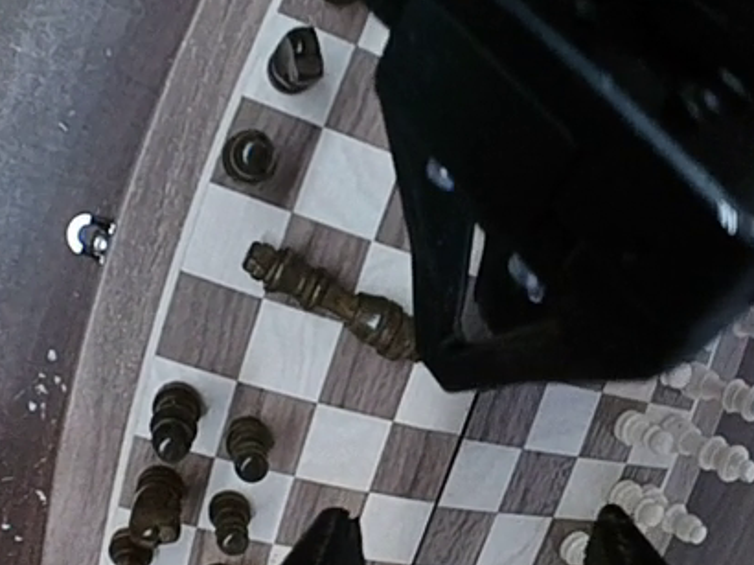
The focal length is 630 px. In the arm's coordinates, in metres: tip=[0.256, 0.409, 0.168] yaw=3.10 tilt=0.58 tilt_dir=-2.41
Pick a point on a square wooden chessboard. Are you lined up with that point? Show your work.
Square wooden chessboard: at (468, 486)
Where the gripper would land: (317, 354)
Gap right in the image ≈ 0.056 m
Gap up in the image ≈ -0.063 m
Image right, in the arm's axes = (cos(yaw), sin(yaw)) = (cos(3.10), sin(3.10)) = (-0.999, 0.042)
Image up, in the arm's axes = (-sin(yaw), cos(yaw)) = (-0.042, -0.999)
Move = gap right * image right + gap up * image up = 0.056 * (-0.999, 0.042) + (-0.063) * (-0.042, -0.999) = (-0.053, 0.065) m
Goal = tip + move = (0.256, 0.409) + (-0.053, 0.065) = (0.203, 0.474) m
Distance to move = sqrt((-0.053)^2 + 0.065^2) = 0.084 m
Lined up (within 0.02 m)? 0.084 >= 0.02, so no
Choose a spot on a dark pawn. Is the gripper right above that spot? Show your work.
Dark pawn: at (297, 59)
Where the gripper would land: (317, 354)
Gap right in the image ≈ -0.011 m
Gap up in the image ≈ 0.093 m
Image right, in the arm's axes = (cos(yaw), sin(yaw)) = (cos(3.10), sin(3.10)) = (-0.999, 0.042)
Image up, in the arm's axes = (-sin(yaw), cos(yaw)) = (-0.042, -0.999)
Move = gap right * image right + gap up * image up = -0.011 * (-0.999, 0.042) + 0.093 * (-0.042, -0.999) = (0.007, -0.093) m
Goal = tip + move = (0.256, 0.409) + (0.007, -0.093) = (0.263, 0.316) m
Distance to move = sqrt(0.007^2 + (-0.093)^2) = 0.093 m
Lined up (within 0.02 m)? 0.093 >= 0.02, so no
